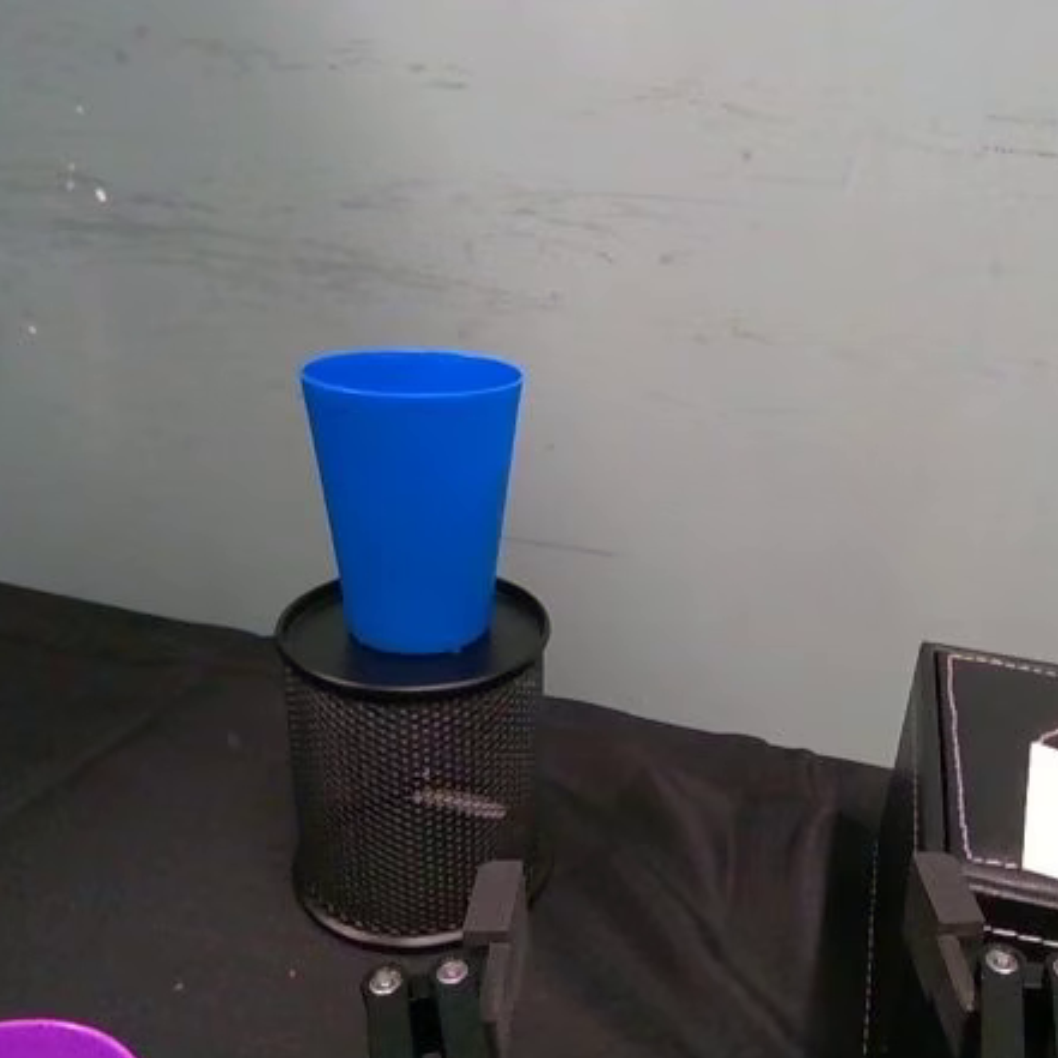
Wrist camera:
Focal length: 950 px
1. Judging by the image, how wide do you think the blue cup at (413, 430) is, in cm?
roughly 5.0 cm
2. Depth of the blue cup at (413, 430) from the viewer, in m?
roughly 0.245 m
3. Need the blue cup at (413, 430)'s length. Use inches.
roughly 3.7 in
